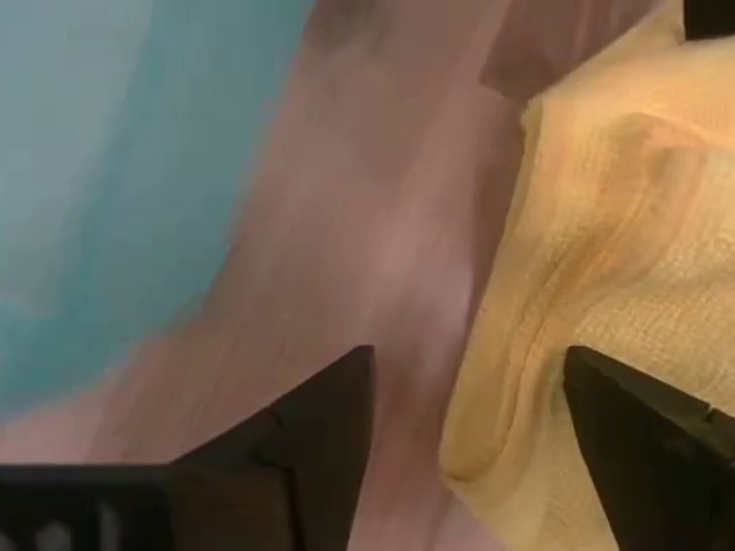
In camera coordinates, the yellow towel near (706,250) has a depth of 113 millimetres.
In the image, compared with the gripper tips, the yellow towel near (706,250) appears higher.
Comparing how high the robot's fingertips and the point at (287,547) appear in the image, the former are higher.
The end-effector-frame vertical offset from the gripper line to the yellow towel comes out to 22 millimetres up.
